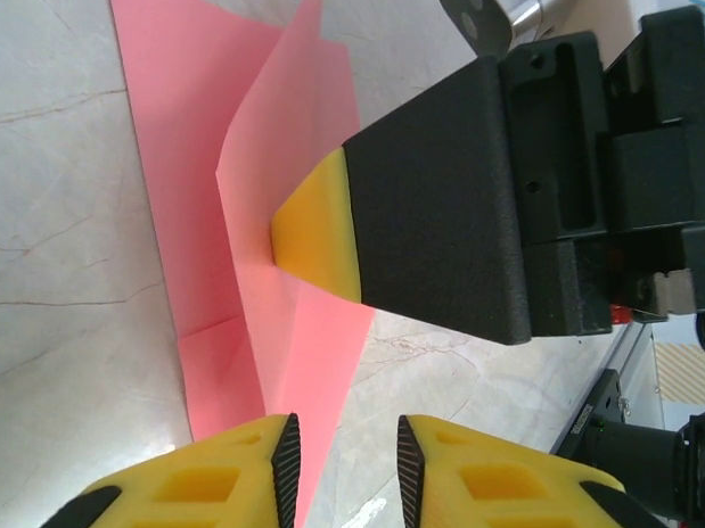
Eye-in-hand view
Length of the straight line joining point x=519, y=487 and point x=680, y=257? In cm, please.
~5.8 cm

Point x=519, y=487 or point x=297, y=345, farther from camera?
point x=297, y=345

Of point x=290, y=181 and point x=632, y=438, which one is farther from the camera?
point x=632, y=438

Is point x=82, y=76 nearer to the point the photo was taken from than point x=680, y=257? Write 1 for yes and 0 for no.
0

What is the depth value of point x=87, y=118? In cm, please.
~11.5 cm

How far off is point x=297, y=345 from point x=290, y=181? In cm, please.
~6.0 cm

